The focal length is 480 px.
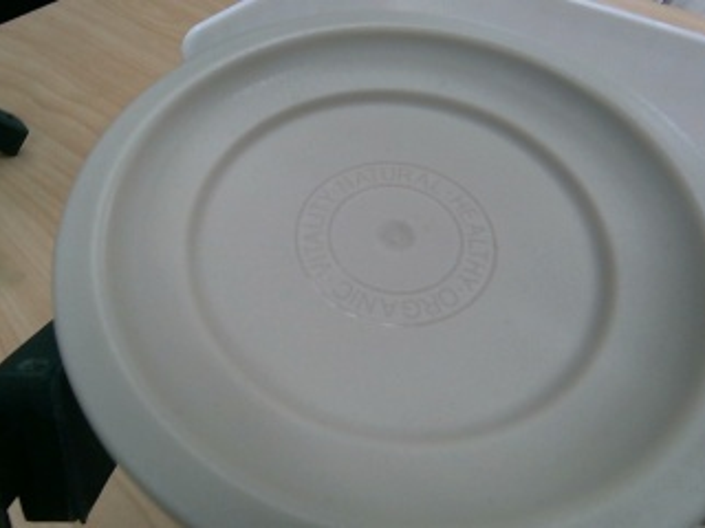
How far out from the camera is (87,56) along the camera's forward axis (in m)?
0.335

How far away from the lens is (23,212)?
0.244 meters

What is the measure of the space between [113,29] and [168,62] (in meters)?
0.072

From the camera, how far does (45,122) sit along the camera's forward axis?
0.290 m

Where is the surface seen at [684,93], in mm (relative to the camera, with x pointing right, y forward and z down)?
(131, 196, -68)

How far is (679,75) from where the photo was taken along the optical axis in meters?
0.194

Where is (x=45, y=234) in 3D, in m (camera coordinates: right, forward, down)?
(-0.158, 0.236, -0.015)

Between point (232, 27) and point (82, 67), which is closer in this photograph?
point (232, 27)

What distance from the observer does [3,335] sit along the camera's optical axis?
201mm

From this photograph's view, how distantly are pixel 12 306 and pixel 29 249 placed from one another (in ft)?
0.112

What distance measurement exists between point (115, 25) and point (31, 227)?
210 mm

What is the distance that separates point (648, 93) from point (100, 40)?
35.8 centimetres

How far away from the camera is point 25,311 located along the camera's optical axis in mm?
209

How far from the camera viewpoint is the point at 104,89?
0.311m

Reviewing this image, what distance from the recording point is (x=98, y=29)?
35.7cm

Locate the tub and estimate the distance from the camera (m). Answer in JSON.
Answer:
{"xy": [695, 75], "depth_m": 0.191}

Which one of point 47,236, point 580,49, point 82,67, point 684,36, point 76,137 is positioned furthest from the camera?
point 82,67

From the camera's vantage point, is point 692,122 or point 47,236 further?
point 47,236

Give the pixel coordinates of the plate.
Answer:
(408, 265)
